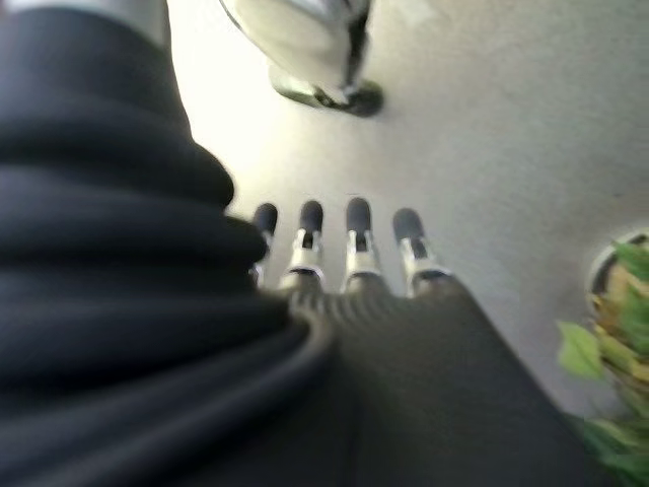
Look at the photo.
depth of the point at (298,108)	53.4 cm
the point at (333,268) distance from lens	57.8 cm
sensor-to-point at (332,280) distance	58.0 cm
